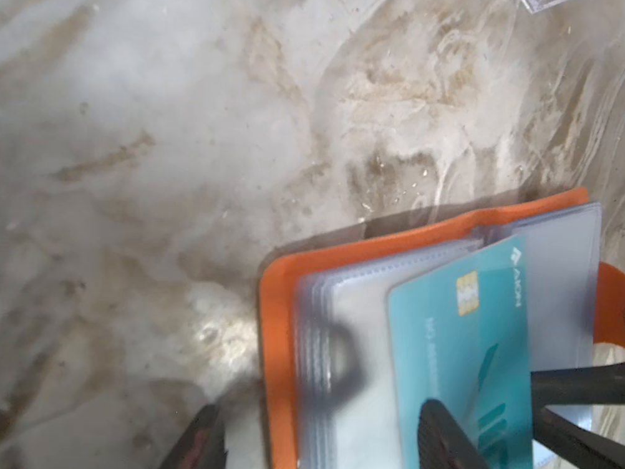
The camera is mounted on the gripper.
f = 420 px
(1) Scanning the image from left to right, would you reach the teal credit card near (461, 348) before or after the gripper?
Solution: After.
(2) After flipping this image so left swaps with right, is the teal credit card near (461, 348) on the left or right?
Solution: Left.
